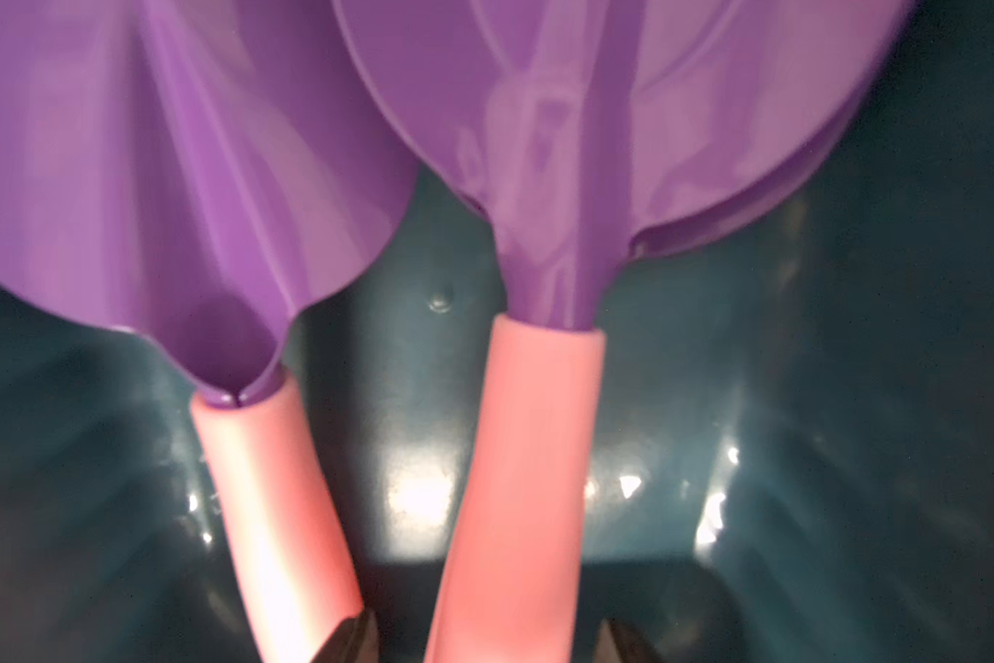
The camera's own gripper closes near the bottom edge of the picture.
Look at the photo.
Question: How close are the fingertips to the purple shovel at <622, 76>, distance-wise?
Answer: 9.3 cm

